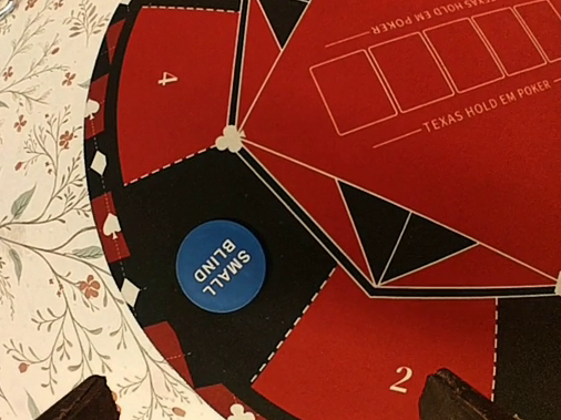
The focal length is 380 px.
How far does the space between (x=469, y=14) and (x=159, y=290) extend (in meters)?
0.25

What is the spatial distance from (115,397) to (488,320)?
216 mm

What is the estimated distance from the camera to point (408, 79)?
196 millimetres

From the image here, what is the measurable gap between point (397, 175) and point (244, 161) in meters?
0.08

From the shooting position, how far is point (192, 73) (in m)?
0.22

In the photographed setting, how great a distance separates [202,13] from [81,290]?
0.20 metres

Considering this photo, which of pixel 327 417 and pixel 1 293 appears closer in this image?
pixel 327 417

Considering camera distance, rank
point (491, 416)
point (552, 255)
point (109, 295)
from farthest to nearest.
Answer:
point (109, 295), point (552, 255), point (491, 416)

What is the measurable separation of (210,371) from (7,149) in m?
0.23

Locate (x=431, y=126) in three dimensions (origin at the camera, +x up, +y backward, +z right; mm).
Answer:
(45, -190, 82)

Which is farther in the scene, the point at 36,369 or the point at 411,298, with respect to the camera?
the point at 36,369

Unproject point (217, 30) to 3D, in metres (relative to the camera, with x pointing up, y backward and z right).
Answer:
(0.115, -0.220, -0.039)

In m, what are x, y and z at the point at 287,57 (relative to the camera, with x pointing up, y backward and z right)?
(0.090, -0.210, 0.005)

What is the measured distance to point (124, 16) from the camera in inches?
9.32

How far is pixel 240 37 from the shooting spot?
0.712 feet

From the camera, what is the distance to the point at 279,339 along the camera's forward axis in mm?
186

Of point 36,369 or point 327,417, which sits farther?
point 36,369

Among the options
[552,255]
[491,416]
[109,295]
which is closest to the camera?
[491,416]

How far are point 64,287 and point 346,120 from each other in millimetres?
200

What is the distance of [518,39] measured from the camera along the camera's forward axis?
189 mm

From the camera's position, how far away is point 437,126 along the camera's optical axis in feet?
0.62

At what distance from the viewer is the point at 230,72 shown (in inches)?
8.42

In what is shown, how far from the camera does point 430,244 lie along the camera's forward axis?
0.18m
